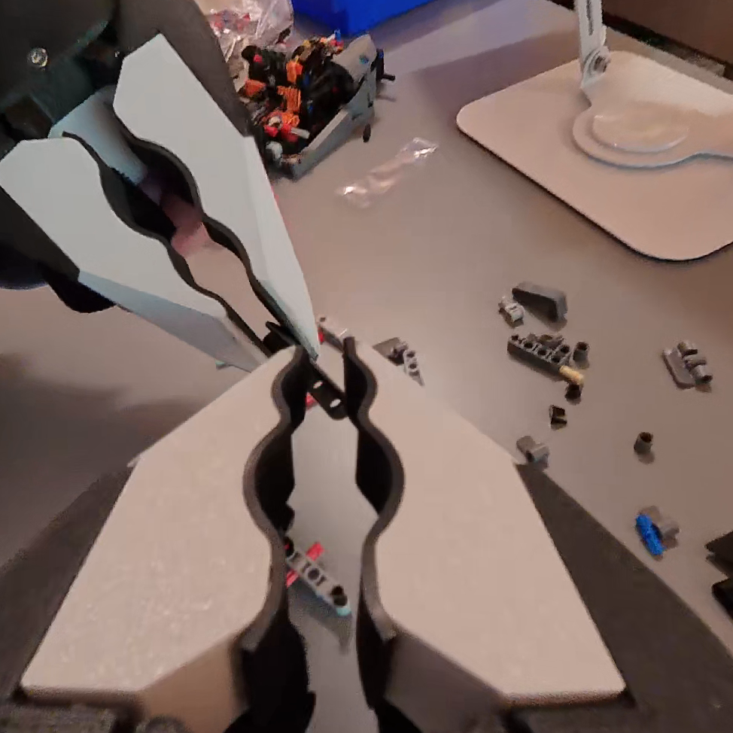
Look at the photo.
[request] From the camera, how far is the surface at 639,243?
[reply] ~376 mm
[request] From where the camera stands, is the surface at 562,506 or the surface at 488,306 closer?
[reply] the surface at 562,506
[request] How far off is the surface at 502,241 from whoever took this picture?
[reply] ~394 mm
[request] How far would I have to move to get from the surface at 423,334 to the surface at 488,306 in a straight line?
[reply] ~42 mm
[request] Camera-to-surface at 62,61 range?
[reply] ~174 mm
[request] Which sits in front relative to the camera, the surface at 46,716 or the surface at 423,334?
[reply] the surface at 46,716
